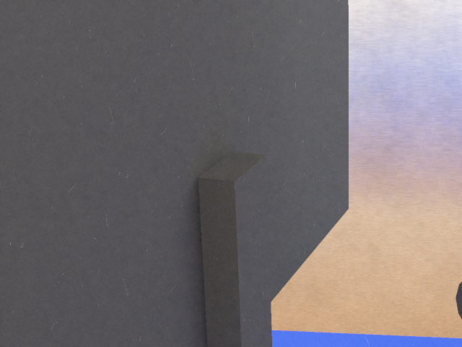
Is the spot at pixel (134, 90) farther from the camera than the spot at pixel (312, 245), or is it the other way around?
(A) the spot at pixel (312, 245) (B) the spot at pixel (134, 90)
A
which is nearer, the spot at pixel (68, 0) or the spot at pixel (411, 61)
(A) the spot at pixel (68, 0) (B) the spot at pixel (411, 61)
A
Work out how far the spot at pixel (347, 220) is from the camera's viewpoint.
(A) 133.2 centimeters (B) 610.6 centimeters (C) 285.1 centimeters
A
depth of the spot at pixel (327, 226)
(A) 149.3 centimeters (B) 89.4 centimeters
B
camera to the spot at pixel (315, 259) distance pls
(A) 268.5 centimeters (B) 135.8 centimeters
B
How far is the spot at pixel (411, 61) located from the spot at pixel (327, 226)?
(A) 120.1 centimeters (B) 71.4 centimeters (C) 25.3 centimeters (D) 42.5 centimeters
D
